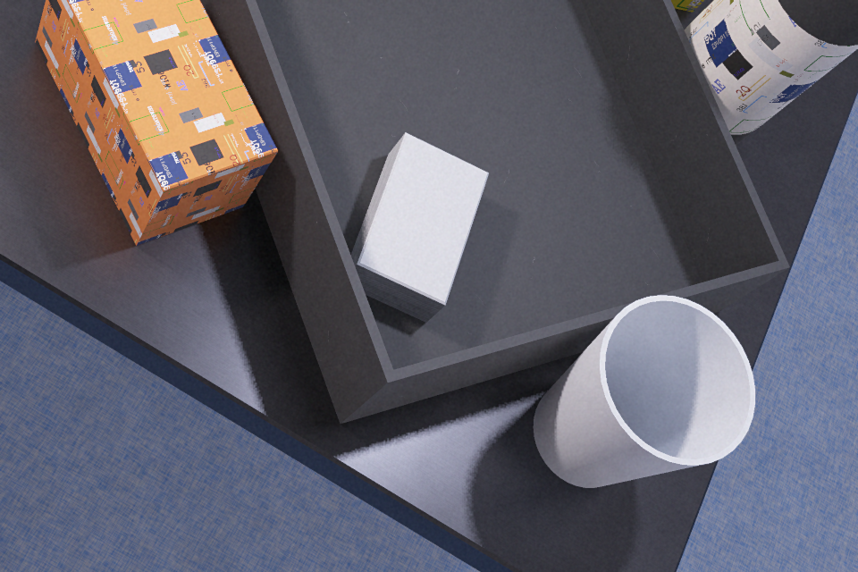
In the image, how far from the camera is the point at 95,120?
747 millimetres

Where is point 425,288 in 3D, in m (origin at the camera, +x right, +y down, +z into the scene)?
(-0.002, 0.001, 0.779)

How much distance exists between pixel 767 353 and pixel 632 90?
994 mm

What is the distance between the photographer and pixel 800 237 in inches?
36.65

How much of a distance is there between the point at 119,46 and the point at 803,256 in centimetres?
135.6

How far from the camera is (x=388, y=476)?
76.9 centimetres

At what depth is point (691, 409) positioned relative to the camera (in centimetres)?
78.3

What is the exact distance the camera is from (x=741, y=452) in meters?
1.762

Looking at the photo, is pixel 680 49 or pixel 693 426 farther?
pixel 680 49

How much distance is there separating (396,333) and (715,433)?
0.180 meters

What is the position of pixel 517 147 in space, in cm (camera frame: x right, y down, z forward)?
(5.3, -8.4, 87.1)

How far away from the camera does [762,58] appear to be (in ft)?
2.679

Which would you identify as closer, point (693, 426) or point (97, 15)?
point (97, 15)

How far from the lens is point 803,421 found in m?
1.813

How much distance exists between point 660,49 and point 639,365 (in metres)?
0.200

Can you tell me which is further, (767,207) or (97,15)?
(767,207)

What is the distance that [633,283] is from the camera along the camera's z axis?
86.7 cm
